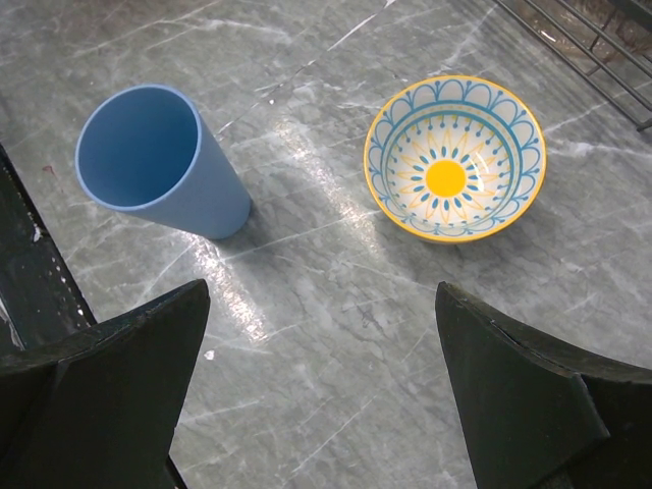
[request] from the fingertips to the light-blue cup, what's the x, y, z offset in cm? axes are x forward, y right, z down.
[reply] (16.5, -13.9, -8.1)
